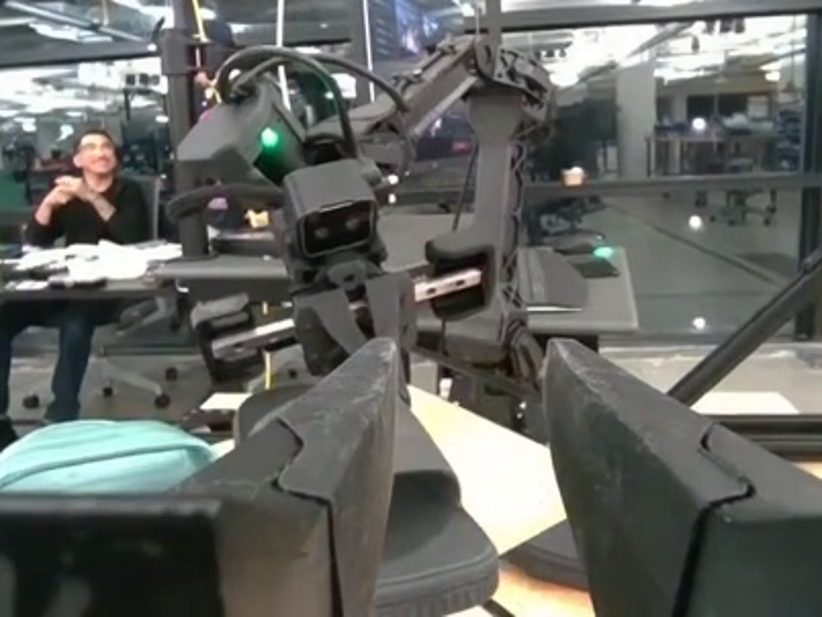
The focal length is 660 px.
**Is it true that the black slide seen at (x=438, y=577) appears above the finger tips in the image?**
no

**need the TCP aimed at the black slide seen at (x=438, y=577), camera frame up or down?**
down

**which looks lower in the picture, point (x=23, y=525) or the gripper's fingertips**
point (x=23, y=525)

